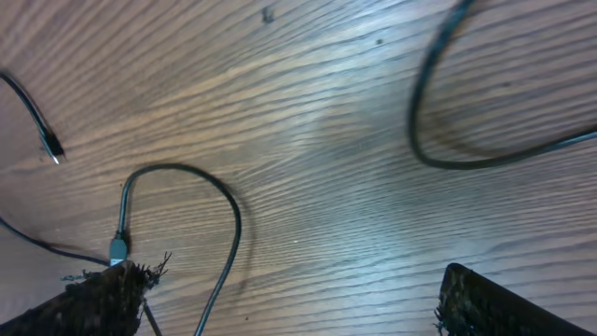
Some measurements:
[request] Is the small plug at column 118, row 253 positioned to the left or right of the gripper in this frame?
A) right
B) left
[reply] B
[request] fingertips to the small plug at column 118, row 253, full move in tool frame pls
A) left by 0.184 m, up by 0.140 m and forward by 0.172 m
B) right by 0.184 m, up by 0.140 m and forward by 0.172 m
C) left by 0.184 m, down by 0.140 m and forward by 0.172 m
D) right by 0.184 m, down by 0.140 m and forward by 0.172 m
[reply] C
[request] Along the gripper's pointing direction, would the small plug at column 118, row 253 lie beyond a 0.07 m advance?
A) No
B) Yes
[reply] B
